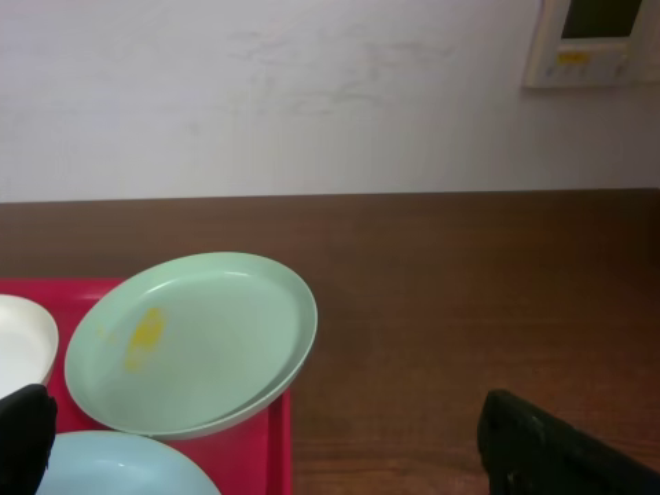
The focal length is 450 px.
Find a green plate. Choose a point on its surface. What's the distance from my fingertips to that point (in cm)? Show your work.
Where the fingertips would meet: pixel (263, 409), depth ≈ 9.5 cm
Green plate: pixel (190, 344), depth ≈ 34.8 cm
Forward = object depth - fingertip depth = 34.8 - 9.5 = 25.3 cm
Right of the fingertips ≈ -5.7 cm
Down from the fingertips ≈ 4.2 cm
Distance = √(forward² + right² + down²) = √(25.3² + (-5.7)² + 4.2²) = 26.3 cm
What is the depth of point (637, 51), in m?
0.54
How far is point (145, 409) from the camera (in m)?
0.30
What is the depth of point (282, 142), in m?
0.60
